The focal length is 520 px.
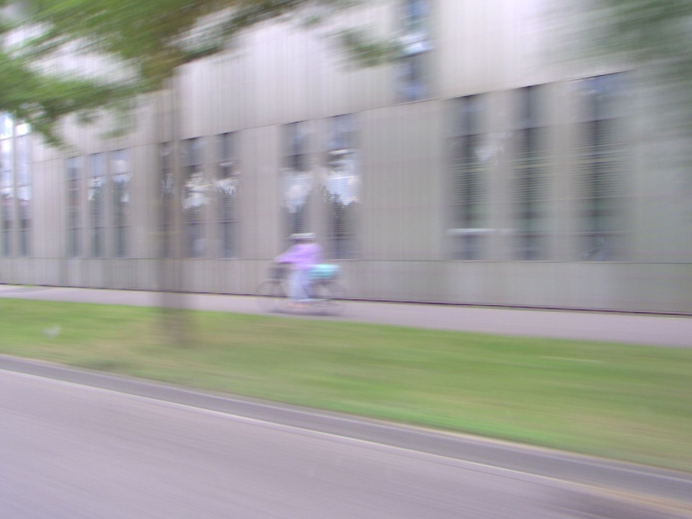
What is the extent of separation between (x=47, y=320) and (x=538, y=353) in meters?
9.54

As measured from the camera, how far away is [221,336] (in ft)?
28.7

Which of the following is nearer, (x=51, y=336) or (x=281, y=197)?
(x=51, y=336)

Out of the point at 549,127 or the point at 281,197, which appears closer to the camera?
the point at 549,127

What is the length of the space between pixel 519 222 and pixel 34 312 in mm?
11398

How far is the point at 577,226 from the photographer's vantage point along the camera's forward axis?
11.3 metres

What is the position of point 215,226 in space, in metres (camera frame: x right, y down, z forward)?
(-4.03, -0.98, 15.87)

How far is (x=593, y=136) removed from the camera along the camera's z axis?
36.7 feet

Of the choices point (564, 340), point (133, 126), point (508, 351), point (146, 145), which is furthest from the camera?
point (146, 145)

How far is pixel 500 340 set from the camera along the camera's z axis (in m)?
8.37

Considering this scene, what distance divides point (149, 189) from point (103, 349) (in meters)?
11.1

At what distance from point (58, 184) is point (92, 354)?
15555mm

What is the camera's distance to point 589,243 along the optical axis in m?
11.1

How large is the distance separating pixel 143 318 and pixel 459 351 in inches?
258

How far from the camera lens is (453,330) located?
365 inches

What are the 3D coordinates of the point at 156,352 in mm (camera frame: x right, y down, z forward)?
(-2538, 1190, 6859)

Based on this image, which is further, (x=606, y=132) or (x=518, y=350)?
(x=606, y=132)

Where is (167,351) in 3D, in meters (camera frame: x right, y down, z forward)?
(-2.43, 1.20, 6.97)

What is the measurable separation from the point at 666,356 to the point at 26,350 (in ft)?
28.5

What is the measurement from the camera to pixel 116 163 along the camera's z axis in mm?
17981

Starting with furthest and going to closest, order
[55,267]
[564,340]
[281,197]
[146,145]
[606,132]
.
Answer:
[55,267], [146,145], [281,197], [606,132], [564,340]

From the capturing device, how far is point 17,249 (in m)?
21.1

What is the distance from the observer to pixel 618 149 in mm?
10811
